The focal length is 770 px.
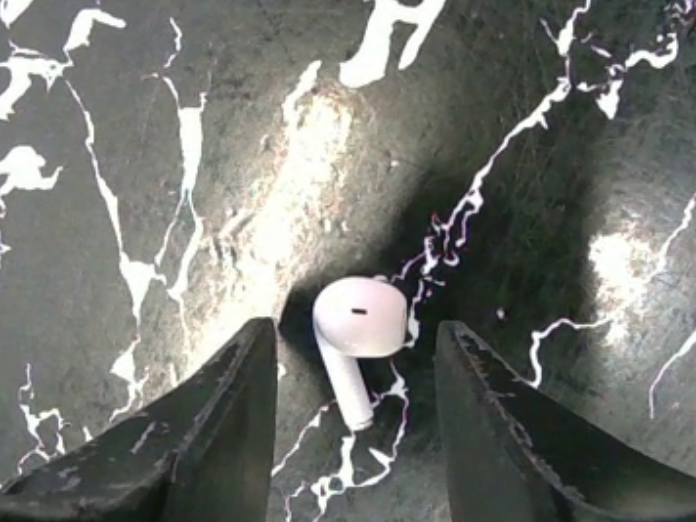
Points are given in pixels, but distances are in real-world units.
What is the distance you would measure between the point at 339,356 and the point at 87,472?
0.255 feet

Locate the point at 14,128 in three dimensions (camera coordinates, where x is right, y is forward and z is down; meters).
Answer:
(-0.071, 0.162, -0.028)

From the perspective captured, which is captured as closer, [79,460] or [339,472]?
[79,460]

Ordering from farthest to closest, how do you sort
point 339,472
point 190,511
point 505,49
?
point 339,472 > point 505,49 > point 190,511

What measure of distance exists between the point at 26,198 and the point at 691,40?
0.137m

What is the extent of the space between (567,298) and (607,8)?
0.177 ft

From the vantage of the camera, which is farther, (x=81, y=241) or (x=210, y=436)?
(x=81, y=241)

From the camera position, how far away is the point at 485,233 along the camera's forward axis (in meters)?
0.147

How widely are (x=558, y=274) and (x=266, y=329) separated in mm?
56

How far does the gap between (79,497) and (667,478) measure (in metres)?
0.056

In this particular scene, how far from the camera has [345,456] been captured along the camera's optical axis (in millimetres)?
162

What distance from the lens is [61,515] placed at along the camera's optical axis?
48mm

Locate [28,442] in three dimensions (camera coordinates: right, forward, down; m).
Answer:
(-0.073, 0.177, 0.041)

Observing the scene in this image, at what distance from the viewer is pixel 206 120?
154mm

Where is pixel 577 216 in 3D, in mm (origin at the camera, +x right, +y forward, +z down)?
(43, 143, -9)

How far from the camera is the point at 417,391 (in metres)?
0.156

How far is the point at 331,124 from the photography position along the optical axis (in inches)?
5.87

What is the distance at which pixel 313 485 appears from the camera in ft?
0.541

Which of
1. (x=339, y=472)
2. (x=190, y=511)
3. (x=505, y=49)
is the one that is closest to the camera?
(x=190, y=511)

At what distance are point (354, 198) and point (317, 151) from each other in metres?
0.012

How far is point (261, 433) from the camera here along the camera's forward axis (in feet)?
0.416

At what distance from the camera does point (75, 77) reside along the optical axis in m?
0.157
